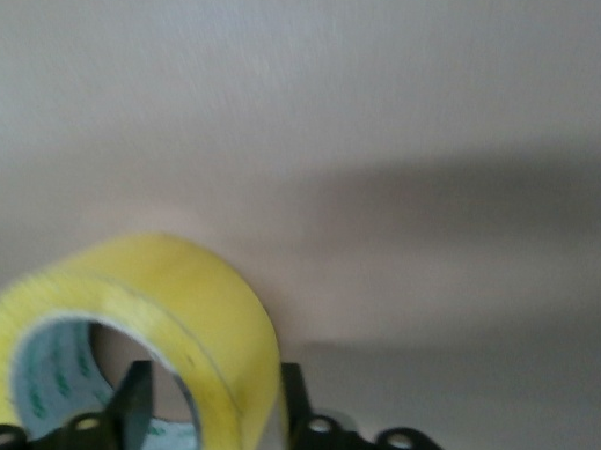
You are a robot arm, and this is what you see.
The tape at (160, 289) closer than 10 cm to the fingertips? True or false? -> True.
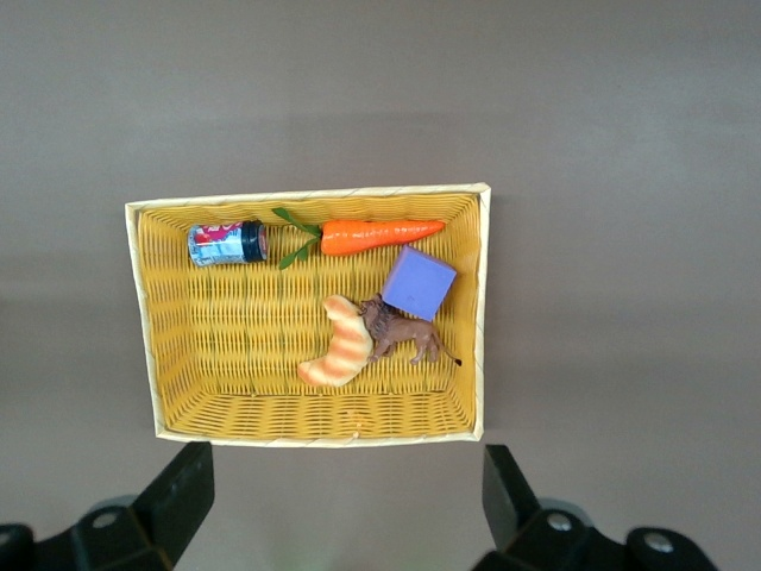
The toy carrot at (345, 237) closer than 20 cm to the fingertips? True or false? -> False.
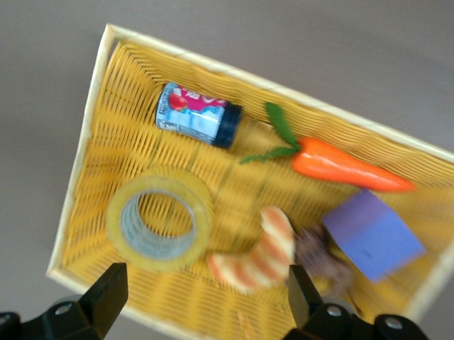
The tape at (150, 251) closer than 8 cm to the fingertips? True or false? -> False.
